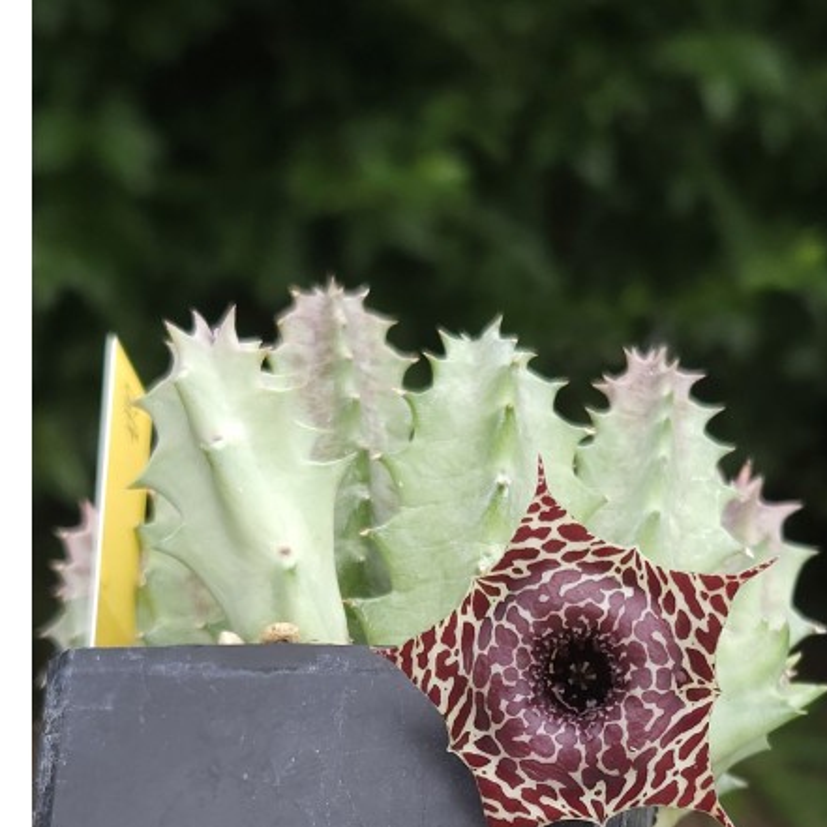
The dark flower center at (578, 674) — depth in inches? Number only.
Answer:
9.2
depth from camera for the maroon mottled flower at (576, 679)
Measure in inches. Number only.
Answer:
9.2
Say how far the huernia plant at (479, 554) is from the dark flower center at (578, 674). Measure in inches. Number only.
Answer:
1.0
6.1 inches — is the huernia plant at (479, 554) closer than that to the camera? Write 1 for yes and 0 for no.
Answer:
0
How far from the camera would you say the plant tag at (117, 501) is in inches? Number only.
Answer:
10.7
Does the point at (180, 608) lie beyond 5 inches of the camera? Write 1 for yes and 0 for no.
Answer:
1
